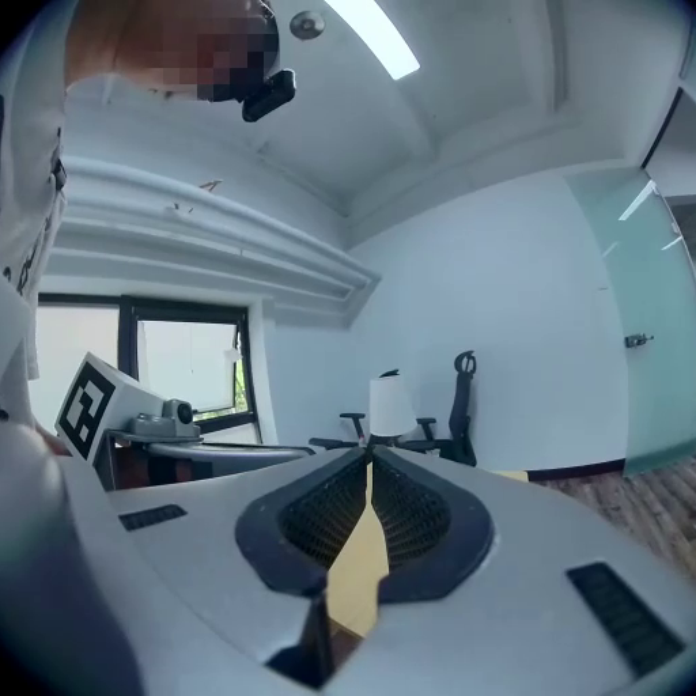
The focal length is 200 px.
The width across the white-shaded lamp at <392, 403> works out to 131 millimetres.
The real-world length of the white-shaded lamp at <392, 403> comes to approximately 186 millimetres.
